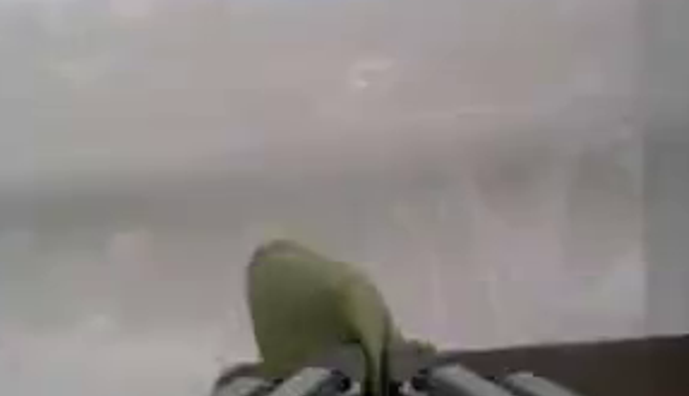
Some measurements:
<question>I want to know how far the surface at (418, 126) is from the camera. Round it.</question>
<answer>Around 80 centimetres.</answer>
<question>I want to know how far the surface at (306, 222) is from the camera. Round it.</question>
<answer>Around 83 centimetres.</answer>
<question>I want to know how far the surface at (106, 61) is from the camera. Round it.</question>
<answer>Around 78 centimetres.</answer>
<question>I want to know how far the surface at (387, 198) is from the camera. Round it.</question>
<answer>Around 82 centimetres.</answer>
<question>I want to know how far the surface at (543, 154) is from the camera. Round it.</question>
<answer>Around 80 centimetres.</answer>
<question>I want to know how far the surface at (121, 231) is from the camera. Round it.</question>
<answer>Around 84 centimetres.</answer>
